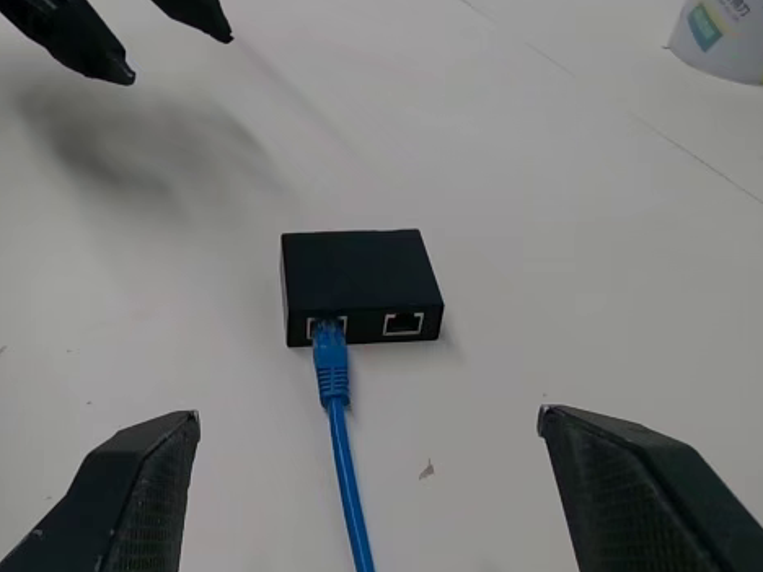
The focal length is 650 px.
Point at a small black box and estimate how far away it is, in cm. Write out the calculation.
Pixel: (364, 277)
Endpoints: (284, 290), (436, 283)
Size in the image = sqrt((436 - 284)**2 + (290 - 283)**2) = 152 px
Real size ~ 5.5 cm
Distance = focal length * real size / size in the image = 650 * 5.5 / 152 = 23.5 cm
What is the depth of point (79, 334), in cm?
24.2
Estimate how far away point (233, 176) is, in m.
0.311
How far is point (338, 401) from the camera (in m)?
0.211
